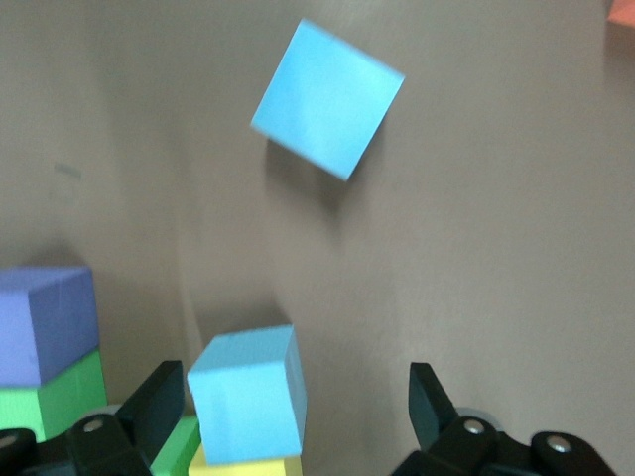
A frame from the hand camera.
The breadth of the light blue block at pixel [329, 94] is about 0.06 m.
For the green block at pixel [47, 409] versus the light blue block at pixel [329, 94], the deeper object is the green block.
